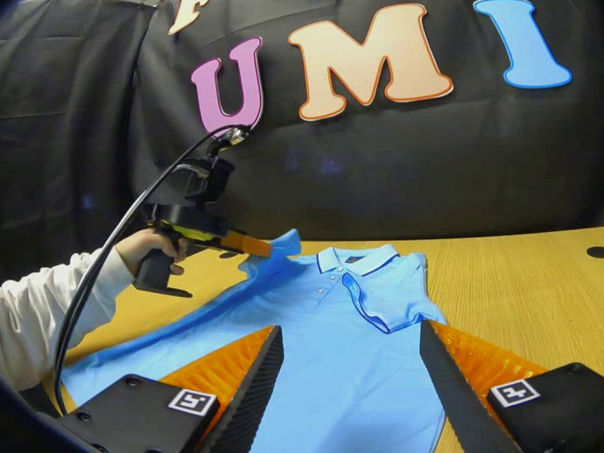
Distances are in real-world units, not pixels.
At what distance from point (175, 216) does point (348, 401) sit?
286 millimetres

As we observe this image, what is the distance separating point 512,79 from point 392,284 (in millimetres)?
546

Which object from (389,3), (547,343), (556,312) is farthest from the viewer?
(389,3)

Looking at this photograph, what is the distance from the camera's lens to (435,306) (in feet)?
1.01

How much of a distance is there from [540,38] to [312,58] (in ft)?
1.89

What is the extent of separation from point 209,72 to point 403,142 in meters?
0.64

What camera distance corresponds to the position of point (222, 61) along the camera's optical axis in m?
0.68

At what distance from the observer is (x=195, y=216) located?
1.018 feet

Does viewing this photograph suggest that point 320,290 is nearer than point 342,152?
Yes

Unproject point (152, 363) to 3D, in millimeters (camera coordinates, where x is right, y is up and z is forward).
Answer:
(-218, -216, 302)

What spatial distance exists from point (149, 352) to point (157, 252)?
0.17m

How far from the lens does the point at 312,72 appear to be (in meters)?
0.59

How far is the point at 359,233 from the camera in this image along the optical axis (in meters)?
0.69

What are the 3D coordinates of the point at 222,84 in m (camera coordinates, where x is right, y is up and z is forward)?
(-0.255, 0.462, 0.703)

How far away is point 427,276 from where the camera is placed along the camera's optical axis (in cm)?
42.6

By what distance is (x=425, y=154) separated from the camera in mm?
544

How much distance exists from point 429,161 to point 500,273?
314 mm

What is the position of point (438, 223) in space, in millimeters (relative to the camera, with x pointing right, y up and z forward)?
(309, 6, 583)

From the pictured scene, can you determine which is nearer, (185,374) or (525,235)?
(185,374)

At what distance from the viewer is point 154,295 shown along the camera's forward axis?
51.7 centimetres

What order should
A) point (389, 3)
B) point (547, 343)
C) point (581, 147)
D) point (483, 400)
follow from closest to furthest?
point (483, 400), point (547, 343), point (581, 147), point (389, 3)

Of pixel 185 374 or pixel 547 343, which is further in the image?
pixel 547 343

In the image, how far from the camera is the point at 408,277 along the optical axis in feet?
1.35
